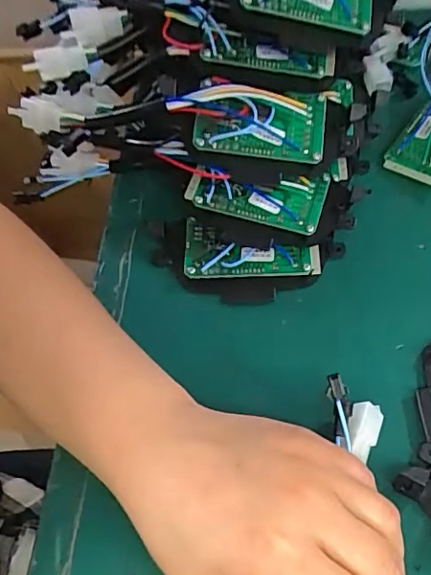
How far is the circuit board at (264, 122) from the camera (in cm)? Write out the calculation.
Edges: (193, 120), (325, 136)
True size ≈ 7.9 cm
Size in the image = √((325 - 193)² + (136 - 120)²) = 133 px
Focal length ≈ 530 px
Distance from the camera = focal length × true size / size in the image = 530 × 7.9 / 133 = 31.5 cm
